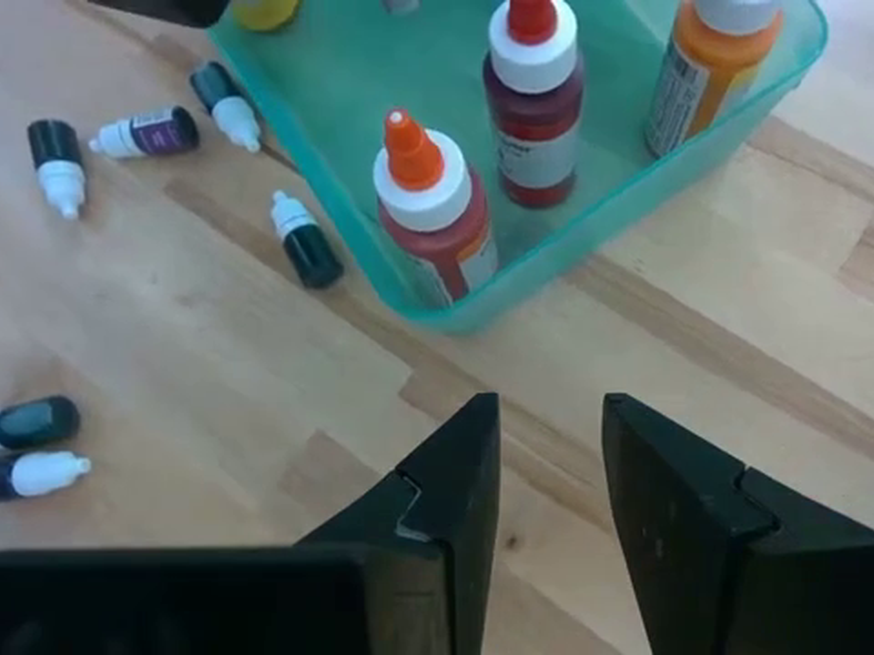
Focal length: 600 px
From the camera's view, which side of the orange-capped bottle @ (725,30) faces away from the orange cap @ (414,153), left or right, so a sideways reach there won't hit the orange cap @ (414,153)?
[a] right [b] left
[a] right
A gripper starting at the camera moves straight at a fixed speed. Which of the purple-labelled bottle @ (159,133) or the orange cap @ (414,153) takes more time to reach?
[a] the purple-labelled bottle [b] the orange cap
[a] the purple-labelled bottle
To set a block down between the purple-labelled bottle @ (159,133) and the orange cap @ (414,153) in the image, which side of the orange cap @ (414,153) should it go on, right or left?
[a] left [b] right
[a] left
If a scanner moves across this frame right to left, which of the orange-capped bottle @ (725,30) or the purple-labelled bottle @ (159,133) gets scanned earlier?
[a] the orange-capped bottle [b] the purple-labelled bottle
[a] the orange-capped bottle
